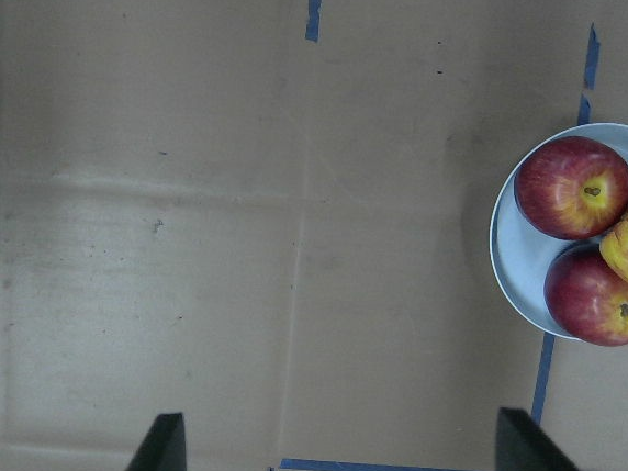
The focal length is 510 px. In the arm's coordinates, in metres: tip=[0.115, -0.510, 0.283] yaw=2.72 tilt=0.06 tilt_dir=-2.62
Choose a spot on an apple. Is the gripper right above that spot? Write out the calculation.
Apple: at (574, 183)
Spot straight below the gripper: (304, 284)
Error right in the image ≈ 0.193 m
Error up in the image ≈ 0.080 m
Image right, in the arm's axes = (cos(yaw), sin(yaw)) = (cos(2.72), sin(2.72)) = (-0.912, 0.409)
Image up, in the arm's axes = (-sin(yaw), cos(yaw)) = (-0.409, -0.912)
Move = error right × image right + error up × image up = 0.193 × (-0.912, 0.409) + 0.080 × (-0.409, -0.912) = (-0.209, 0.006) m
New position = tip + move = (0.115, -0.510) + (-0.209, 0.006) = (-0.094, -0.504) m
Length of the move = √((-0.209)² + 0.006²) = 0.209 m
Lined up (within 0.02 m)? 0.209 ≥ 0.02, so no
